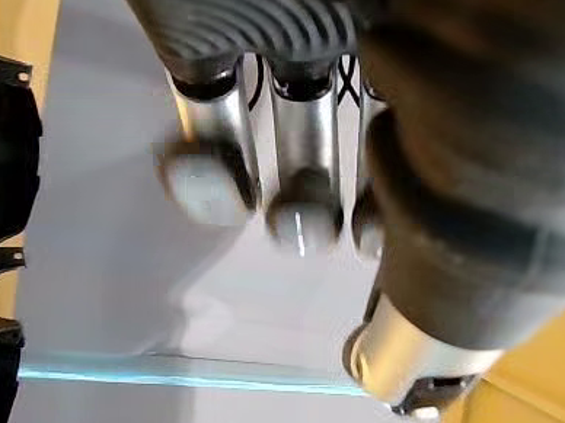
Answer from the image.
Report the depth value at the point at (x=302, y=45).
About 9.0 cm from the camera.
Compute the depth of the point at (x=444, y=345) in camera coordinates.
Roughly 6.5 cm from the viewpoint.
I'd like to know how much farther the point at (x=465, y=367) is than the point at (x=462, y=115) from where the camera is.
Close to 2.3 cm.
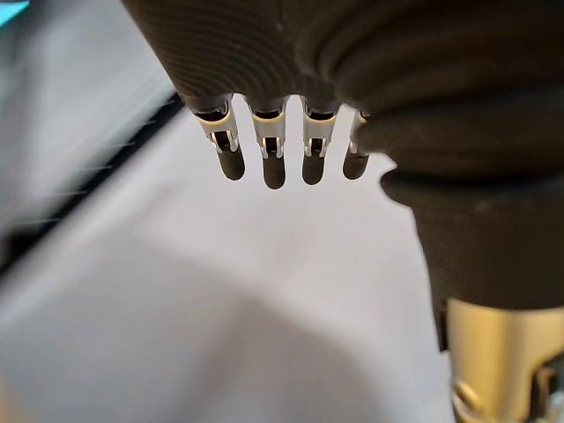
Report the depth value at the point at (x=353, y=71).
About 5.7 cm from the camera.
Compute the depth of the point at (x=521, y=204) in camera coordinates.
Roughly 5.5 cm from the viewpoint.
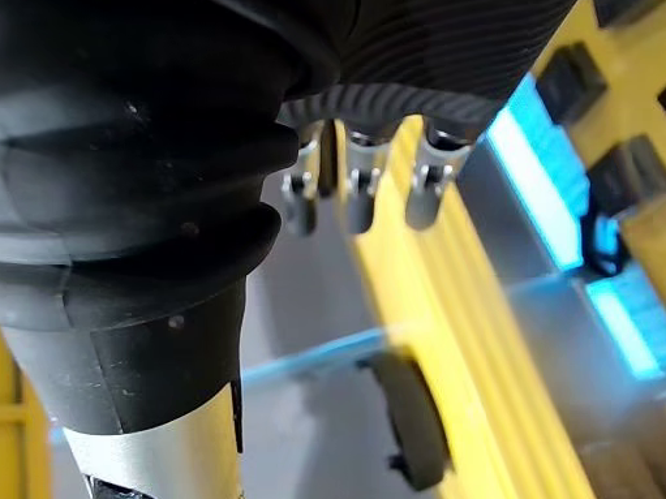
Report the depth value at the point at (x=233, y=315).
About 7.7 cm from the camera.
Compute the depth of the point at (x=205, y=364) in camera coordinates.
Roughly 7.5 cm from the viewpoint.
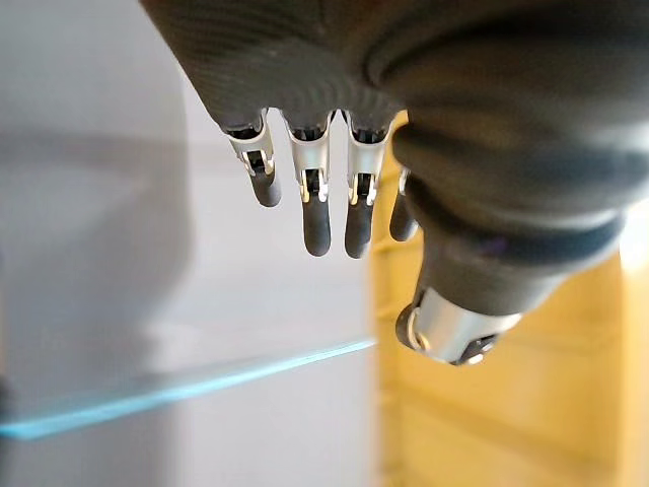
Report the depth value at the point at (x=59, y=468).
About 17.4 cm from the camera.
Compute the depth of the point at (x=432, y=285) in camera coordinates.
Roughly 8.1 cm from the viewpoint.
